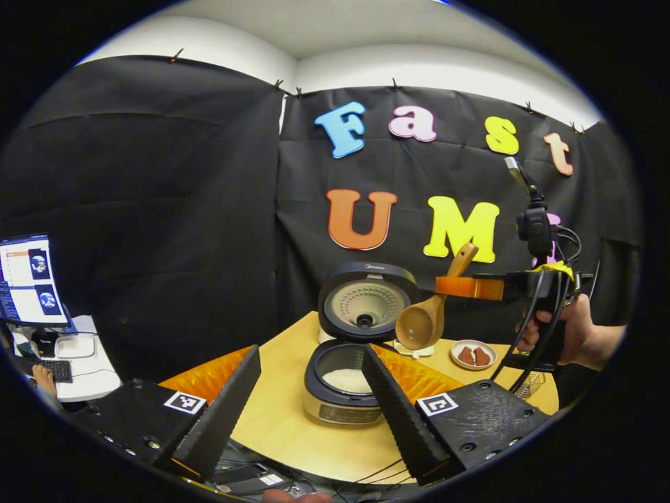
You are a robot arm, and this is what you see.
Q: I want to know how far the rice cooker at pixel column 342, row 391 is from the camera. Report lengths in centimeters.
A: approximately 32.8cm
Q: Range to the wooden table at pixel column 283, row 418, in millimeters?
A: approximately 348mm
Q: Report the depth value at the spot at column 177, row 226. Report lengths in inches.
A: approximately 26.2in
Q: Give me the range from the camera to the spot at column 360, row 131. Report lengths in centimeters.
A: approximately 90.2cm
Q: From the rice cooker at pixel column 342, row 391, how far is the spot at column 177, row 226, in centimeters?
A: approximately 78.8cm
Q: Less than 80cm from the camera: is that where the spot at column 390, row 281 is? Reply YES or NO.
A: YES
